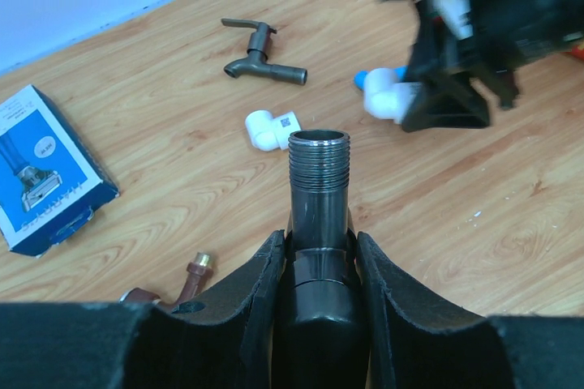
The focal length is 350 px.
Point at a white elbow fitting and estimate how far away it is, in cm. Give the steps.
Pixel: (388, 95)
Endpoints: (374, 117), (397, 73)
Span in pixels = sqrt((397 - 374)^2 + (117 - 73)^2) = 50 px
Physical span ≈ 4.5 cm
Depth = focal length * physical span / span in pixels = 350 * 4.5 / 50 = 31.5 cm
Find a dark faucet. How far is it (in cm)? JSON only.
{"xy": [251, 65], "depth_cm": 44.4}
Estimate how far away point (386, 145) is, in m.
0.412
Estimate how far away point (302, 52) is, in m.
0.470
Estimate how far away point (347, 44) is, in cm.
46.9
